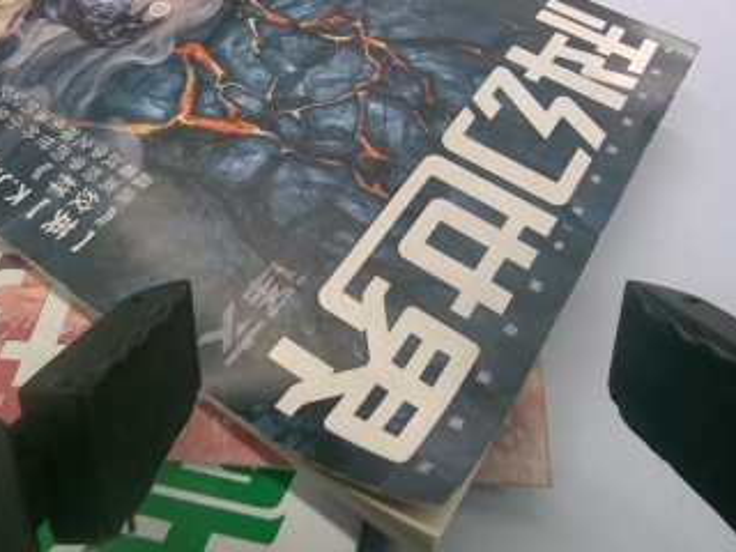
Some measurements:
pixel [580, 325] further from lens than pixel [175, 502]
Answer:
yes
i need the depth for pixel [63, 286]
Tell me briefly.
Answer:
Approximately 13.1 cm.
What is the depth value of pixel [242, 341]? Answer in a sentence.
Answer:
It's roughly 12.5 cm from the lens.
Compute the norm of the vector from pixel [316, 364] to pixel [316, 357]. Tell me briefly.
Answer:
Straight line: 0.2 cm.
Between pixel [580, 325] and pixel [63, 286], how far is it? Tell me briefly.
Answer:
Around 15.2 cm.
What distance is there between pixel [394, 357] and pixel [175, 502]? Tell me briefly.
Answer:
Approximately 6.2 cm.
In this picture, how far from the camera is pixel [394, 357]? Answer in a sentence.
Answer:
The depth is 12.3 cm.
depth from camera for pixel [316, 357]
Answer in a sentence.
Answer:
Its depth is about 12.3 cm.
